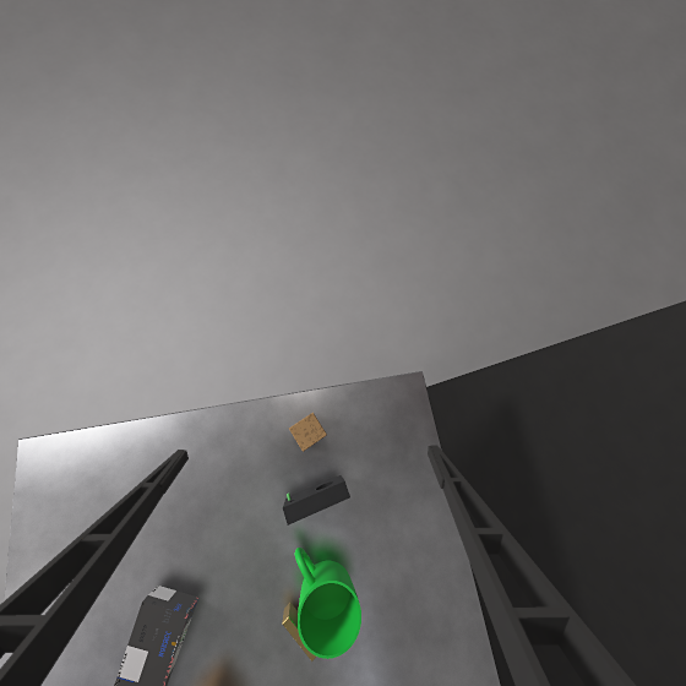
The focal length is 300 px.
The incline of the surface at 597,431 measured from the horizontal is 90°.
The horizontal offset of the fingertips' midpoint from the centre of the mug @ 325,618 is 22.1 cm.
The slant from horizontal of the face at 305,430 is 0°.
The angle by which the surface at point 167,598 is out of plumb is 0°.
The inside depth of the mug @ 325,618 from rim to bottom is 6.3 cm.
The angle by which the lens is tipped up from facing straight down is 17°.
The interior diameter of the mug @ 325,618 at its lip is 7.4 cm.
